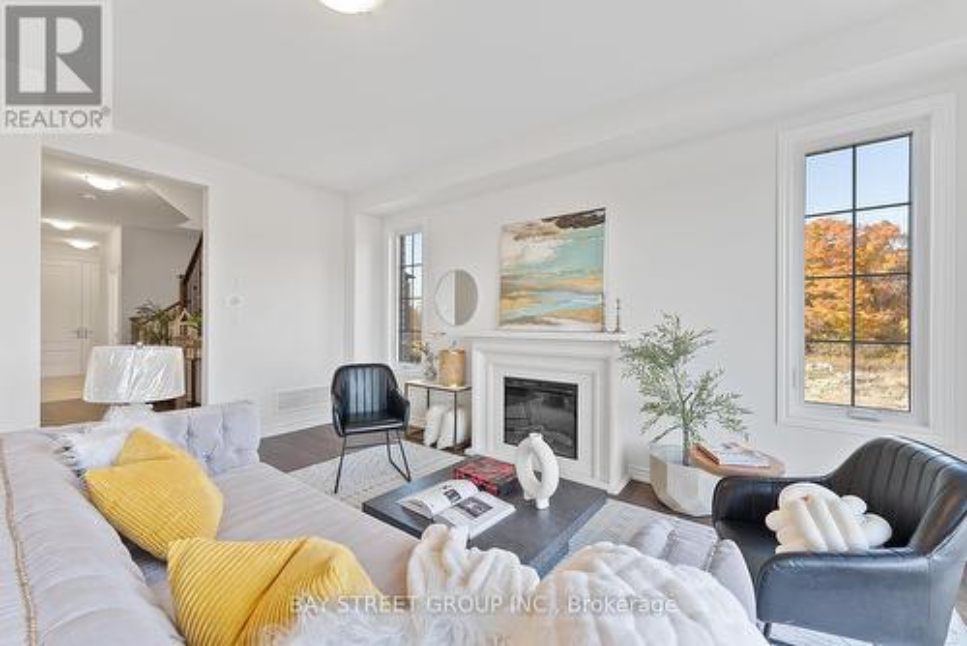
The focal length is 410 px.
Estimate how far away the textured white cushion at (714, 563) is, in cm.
100.6
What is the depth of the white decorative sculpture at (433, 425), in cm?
380.5
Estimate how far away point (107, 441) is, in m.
1.392
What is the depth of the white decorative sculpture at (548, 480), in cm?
177.4
